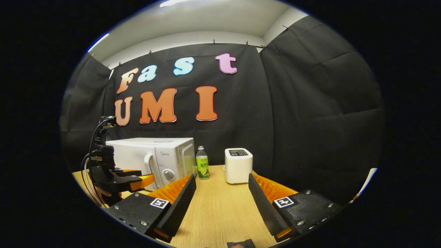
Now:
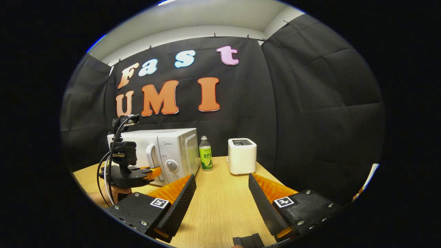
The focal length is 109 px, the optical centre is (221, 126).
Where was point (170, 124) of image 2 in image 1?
[168, 133]
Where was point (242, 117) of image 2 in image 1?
[239, 126]
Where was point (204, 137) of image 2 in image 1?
[201, 147]
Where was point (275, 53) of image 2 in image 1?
[274, 60]
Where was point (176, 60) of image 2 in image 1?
[175, 68]
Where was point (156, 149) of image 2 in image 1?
[154, 159]
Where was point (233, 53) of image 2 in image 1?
[231, 61]
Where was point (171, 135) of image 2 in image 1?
[168, 145]
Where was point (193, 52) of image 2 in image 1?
[191, 59]
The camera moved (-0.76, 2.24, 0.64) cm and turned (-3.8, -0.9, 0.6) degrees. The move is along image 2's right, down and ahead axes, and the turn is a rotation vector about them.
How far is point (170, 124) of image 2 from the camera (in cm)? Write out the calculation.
Match in image 1: (168, 133)
Lens distortion: too large to triangulate
Depth by eye: about 76.4 cm
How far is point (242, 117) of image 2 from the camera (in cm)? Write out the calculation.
Match in image 1: (239, 126)
Lens distortion: small
Without the rotation = (239, 126) rotated by (3.8, 0.9, -0.6) degrees = (241, 119)
Shift in y = 119 - 117 = 2 px, too small to triangulate
Depth by eye: about 79.9 cm
